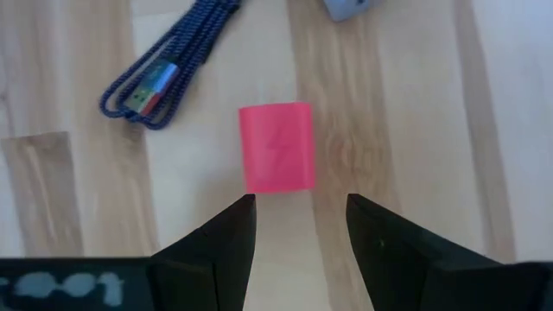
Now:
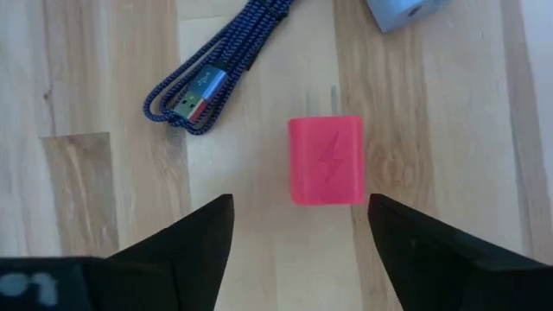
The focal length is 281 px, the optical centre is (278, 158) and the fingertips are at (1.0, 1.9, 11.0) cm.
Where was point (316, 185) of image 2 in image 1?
[266, 172]
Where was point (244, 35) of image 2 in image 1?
[195, 28]
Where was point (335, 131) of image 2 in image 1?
[282, 118]
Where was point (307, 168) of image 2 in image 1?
[256, 155]
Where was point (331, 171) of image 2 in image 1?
[279, 158]
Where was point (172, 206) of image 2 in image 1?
[134, 203]
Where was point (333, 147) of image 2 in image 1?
[281, 134]
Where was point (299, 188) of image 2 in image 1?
[250, 176]
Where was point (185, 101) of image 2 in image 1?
[137, 95]
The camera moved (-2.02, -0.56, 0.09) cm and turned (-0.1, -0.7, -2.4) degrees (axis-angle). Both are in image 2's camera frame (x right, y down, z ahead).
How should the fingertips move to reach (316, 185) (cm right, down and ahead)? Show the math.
Match in image 1: (266, 172)
Lens distortion: small
With the camera's turn undone = (266, 172) rotated by (0.1, 0.7, 2.4) degrees = (269, 171)
Shift in x = 269 - 316 = -47 px
Pixels from centre = 269 - 278 = -9 px
Depth = (focal length * move right - pixels from centre * move ahead) / shift = (281 * (-2.02) - (-9) * 0.09) / (-47) = (-567.62 - (-0.81)) / (-47) = -566.81 / (-47) = 12.1 cm
Right of the camera = (x - centre x) * depth / focal length = (316 - 278) * 12.1 / 281 = 1.6 cm
Down from the camera = (y - centre y) * depth / focal length = (185 - 158) * 12.1 / 281 = 1.2 cm
Offset = (right, down, depth) - fingertips = (1.6, 1.2, 12.1) - (1.0, 1.9, 11.0) = (0.6, -0.7, 1.1) cm
Would the fingertips close on that exact spot? maybe
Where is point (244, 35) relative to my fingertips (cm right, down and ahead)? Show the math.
Match in image 1: (195, 28)
Lens distortion: small
With the camera's turn undone = (195, 28) rotated by (0.1, 0.7, 2.4) degrees = (204, 25)
Shift in x = 204 - 244 = -40 px
Pixels from centre = 204 - 278 = -74 px
Depth = (focal length * move right - pixels from centre * move ahead) / shift = (281 * (-2.02) - (-74) * 0.09) / (-40) = (-567.62 - (-6.66)) / (-40) = -560.96 / (-40) = 14.0 cm
Right of the camera = (x - centre x) * depth / focal length = (244 - 278) * 14.0 / 281 = -1.7 cm
Down from the camera = (y - centre y) * depth / focal length = (35 - 158) * 14.0 / 281 = -6.1 cm
Offset = (right, down, depth) - fingertips = (-1.7, -6.1, 14.0) - (1.0, 1.9, 11.0) = (-2.7, -8.0, 3.0) cm
Would the fingertips close on that exact spot? no
